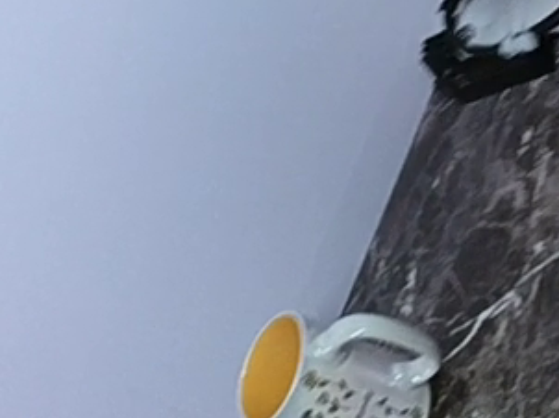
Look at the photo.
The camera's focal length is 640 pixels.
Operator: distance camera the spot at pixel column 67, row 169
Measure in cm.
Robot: Approx. 56.2cm
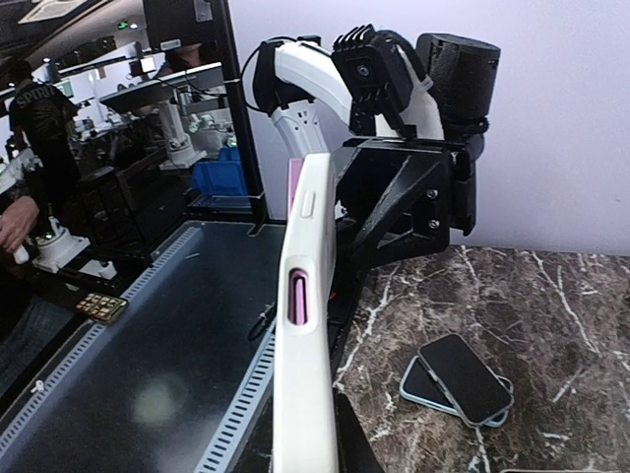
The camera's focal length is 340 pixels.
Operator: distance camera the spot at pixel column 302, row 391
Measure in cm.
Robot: Approx. 6.2cm
